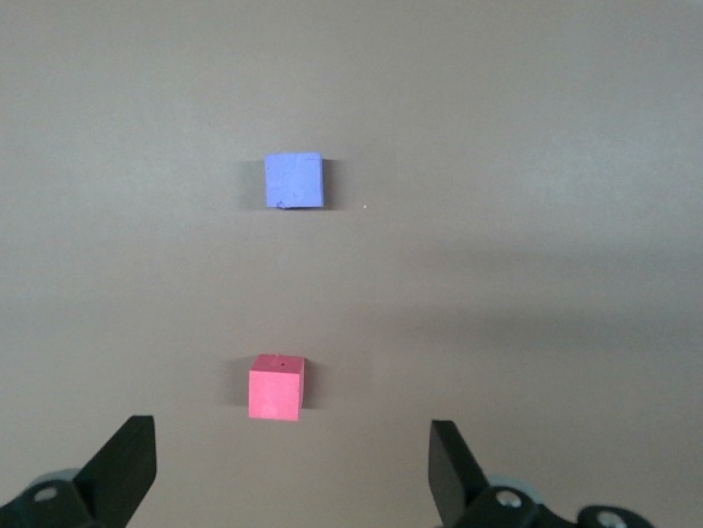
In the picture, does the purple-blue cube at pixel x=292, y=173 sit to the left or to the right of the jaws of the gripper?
left

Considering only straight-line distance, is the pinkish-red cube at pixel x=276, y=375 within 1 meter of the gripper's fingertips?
yes

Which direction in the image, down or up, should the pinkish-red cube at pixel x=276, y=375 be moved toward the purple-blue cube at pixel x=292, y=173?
up

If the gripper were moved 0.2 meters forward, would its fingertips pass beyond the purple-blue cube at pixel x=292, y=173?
no

